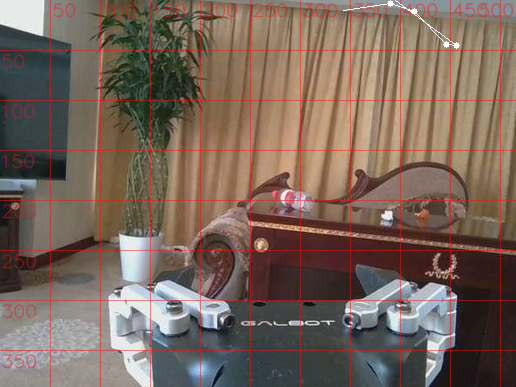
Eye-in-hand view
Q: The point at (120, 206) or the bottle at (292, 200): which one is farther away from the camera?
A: For the point at (120, 206) versus the bottle at (292, 200), the deeper object is the point at (120, 206).
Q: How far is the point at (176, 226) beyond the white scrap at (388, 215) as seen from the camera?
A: Taking the white scrap at (388, 215) as the reference, the point at (176, 226) is farther away by 2.1 meters.
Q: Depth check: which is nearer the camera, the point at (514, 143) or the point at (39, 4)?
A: When the point at (514, 143) and the point at (39, 4) are compared by distance to the camera, the closer is the point at (39, 4).
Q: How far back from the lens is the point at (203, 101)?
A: Along the camera's viewing axis, the point at (203, 101) is 3.1 meters out.
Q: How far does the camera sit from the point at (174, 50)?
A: The z-distance from the camera to the point at (174, 50) is 2.5 meters.
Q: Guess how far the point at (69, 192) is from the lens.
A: From the viewpoint of this photo, the point at (69, 192) is 2.9 meters away.
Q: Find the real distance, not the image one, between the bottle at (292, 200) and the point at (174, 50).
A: The distance separating the bottle at (292, 200) and the point at (174, 50) is roughly 1.9 meters.
